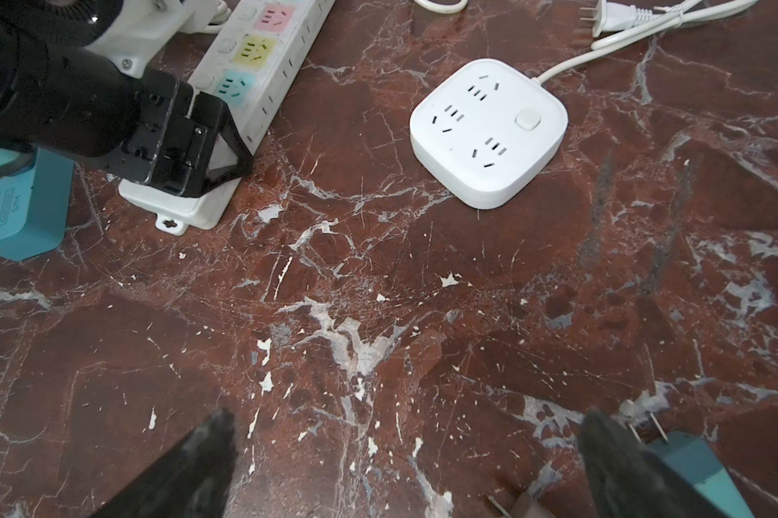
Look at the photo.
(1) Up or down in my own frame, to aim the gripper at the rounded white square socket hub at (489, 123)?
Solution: up
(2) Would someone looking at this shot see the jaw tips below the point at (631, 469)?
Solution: no
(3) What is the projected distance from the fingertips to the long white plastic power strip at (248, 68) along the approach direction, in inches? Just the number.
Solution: 11.1
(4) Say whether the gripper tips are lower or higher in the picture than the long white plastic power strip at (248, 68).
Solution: lower
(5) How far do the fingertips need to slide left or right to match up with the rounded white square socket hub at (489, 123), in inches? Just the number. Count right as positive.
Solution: 2.7
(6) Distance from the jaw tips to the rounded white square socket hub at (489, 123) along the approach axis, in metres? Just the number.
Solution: 0.201
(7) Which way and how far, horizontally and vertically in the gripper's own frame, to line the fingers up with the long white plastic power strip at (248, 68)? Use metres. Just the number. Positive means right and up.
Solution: (-0.137, 0.068)
